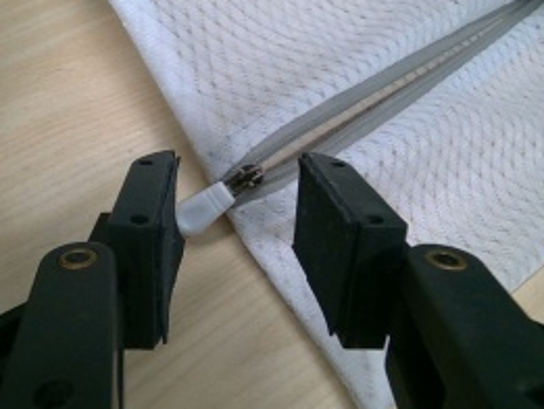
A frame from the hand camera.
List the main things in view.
White fabric item with a zipper, wood-look surface, black gripper fingers
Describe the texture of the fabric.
The fabric has a mesh-like texture with a repeating pattern of small wavy or diamond shapes.
Based on this photo, what's the distance between pixel (280, 195) and the slider at (246, 178)? Give it in cm. Digits only.
1.2
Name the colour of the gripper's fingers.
Black
